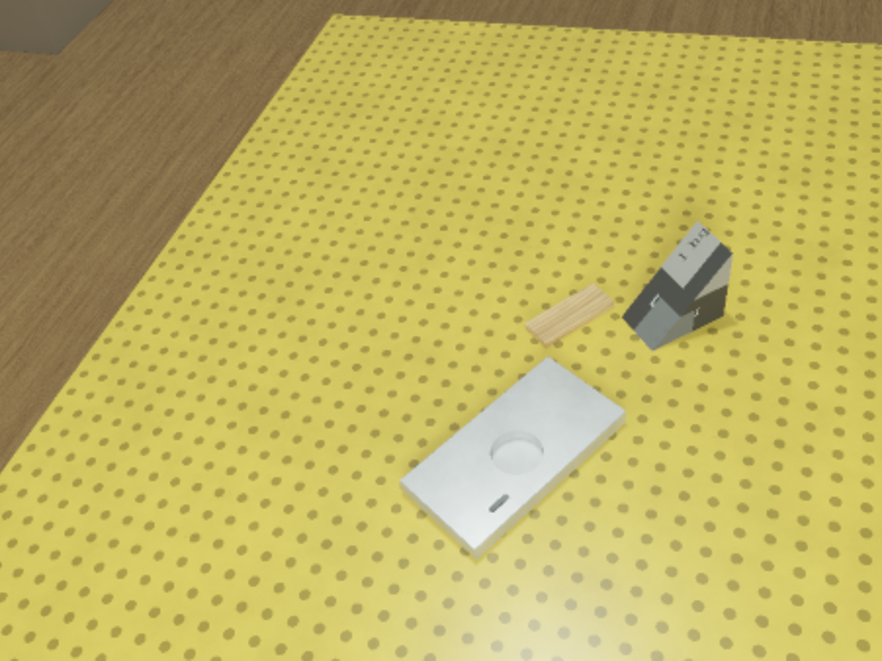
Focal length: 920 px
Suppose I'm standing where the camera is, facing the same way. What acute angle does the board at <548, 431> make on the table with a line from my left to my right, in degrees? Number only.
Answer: 42
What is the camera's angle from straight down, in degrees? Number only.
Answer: 42
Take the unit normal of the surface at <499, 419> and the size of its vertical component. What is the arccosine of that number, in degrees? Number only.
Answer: 0
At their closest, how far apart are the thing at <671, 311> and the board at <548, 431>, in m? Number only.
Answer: 0.075
